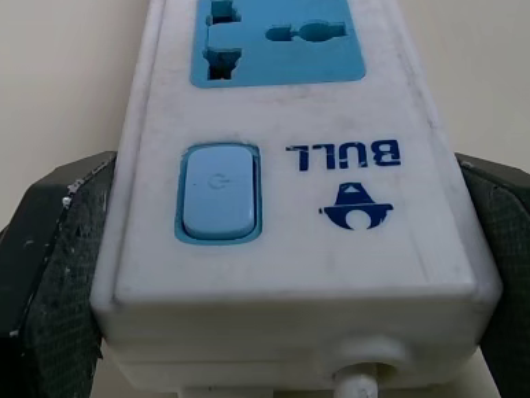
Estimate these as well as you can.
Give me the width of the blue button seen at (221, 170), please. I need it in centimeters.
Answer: 1.1 cm, roughly.
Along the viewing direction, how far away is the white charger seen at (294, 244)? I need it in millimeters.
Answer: It's 76 mm away.
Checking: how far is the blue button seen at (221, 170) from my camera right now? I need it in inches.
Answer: Somewhere near 3.3 in.
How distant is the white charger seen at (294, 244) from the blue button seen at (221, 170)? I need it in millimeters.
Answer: That's roughly 17 mm.
